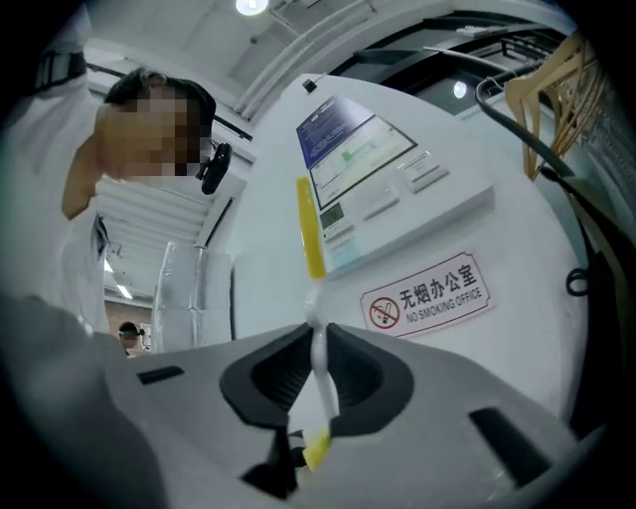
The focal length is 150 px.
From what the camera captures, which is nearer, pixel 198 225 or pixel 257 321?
pixel 257 321

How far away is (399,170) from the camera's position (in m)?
0.283

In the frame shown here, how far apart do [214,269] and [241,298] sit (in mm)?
231

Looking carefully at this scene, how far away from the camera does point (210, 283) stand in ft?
2.169

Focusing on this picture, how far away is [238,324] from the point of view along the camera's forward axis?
2.107 ft

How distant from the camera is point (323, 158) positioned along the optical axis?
0.471 m

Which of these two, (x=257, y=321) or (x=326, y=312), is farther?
(x=257, y=321)

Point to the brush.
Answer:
(310, 237)

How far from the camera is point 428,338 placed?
217 millimetres

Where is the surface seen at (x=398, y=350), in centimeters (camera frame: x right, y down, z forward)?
(4.0, 5.2, 6.3)

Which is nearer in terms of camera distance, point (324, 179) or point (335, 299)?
point (335, 299)

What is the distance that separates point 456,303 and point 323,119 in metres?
0.802

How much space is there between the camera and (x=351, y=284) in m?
0.354

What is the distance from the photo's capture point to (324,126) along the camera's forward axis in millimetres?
529

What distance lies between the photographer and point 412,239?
0.273 m

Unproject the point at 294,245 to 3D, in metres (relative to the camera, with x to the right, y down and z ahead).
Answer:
(-0.091, -0.016, 0.523)

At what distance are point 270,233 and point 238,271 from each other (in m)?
0.330

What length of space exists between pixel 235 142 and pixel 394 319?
5.309ft
